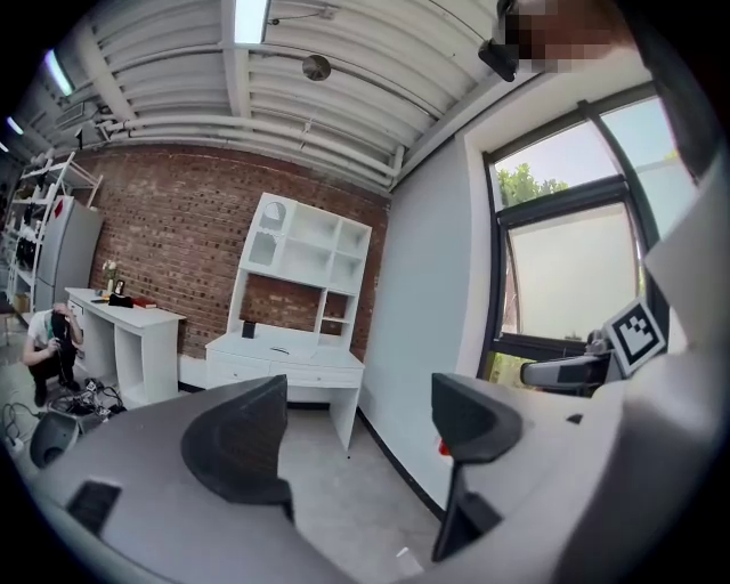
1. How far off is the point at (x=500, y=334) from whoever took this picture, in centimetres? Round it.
It's about 89 centimetres away.
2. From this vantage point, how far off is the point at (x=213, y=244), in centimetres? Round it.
About 129 centimetres from the camera.
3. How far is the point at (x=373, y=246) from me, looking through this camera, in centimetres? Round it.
Estimated at 193 centimetres.
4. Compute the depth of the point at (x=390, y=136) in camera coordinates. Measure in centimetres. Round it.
Depth: 144 centimetres.
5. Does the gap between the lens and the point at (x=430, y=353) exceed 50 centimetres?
yep
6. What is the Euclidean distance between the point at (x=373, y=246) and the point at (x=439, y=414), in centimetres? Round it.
My estimate is 194 centimetres.
